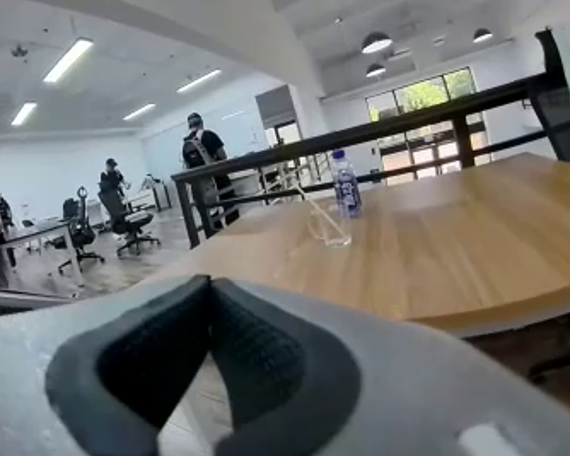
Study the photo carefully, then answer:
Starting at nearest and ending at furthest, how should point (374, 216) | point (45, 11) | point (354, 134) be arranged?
point (374, 216)
point (354, 134)
point (45, 11)

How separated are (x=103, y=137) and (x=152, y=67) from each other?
214.3 cm

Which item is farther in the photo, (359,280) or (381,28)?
(381,28)

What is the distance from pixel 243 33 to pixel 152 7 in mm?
1518

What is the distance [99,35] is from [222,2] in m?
2.249

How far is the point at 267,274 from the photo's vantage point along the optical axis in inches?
24.29

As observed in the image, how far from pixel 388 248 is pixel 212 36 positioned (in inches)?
93.42

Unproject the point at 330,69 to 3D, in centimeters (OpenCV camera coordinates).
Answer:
(131.5, -375.5, 571.2)

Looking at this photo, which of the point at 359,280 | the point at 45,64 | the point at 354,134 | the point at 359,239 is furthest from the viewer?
the point at 45,64

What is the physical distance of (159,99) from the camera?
4935 millimetres

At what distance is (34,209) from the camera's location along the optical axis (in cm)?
365.4

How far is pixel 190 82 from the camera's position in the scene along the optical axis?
15.245ft

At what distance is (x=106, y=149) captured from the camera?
186.82 inches

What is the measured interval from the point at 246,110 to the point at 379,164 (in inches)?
153.01

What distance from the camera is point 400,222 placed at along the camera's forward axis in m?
0.716

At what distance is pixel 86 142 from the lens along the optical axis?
4.373 m

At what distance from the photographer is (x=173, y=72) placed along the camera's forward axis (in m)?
4.305

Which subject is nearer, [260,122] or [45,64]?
[45,64]

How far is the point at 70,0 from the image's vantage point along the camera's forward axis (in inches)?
29.99

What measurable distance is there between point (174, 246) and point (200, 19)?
2.888 metres

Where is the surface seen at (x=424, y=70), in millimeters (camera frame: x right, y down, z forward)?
(3511, -3364, 5345)

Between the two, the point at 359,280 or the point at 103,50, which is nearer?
the point at 359,280

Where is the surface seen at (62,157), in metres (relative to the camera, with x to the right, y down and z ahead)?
(-4.657, -1.245, 3.997)
